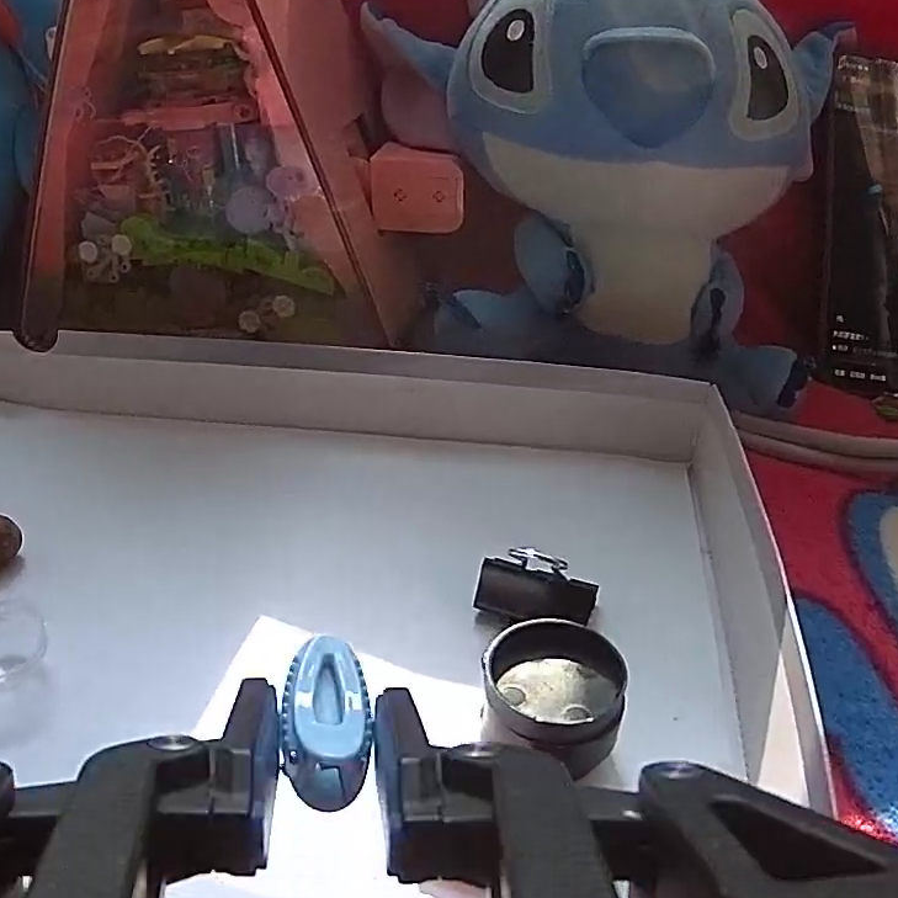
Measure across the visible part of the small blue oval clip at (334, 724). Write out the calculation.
Physical size ≈ 1.2 cm
Opposite edges: (281, 724), (372, 724)
Apparent size = 372 - 281 = 91 px
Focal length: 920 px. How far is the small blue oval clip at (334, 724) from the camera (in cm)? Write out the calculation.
Distance = focal length × physical size / apparent size = 920 × 1.2 / 91 = 12.1 cm
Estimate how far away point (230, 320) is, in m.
0.390
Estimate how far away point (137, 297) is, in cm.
39.8
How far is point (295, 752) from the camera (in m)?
0.117
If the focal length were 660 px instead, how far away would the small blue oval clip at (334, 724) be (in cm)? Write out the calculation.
Distance = focal length × physical size / apparent size = 660 × 1.2 / 91 = 8.7 cm
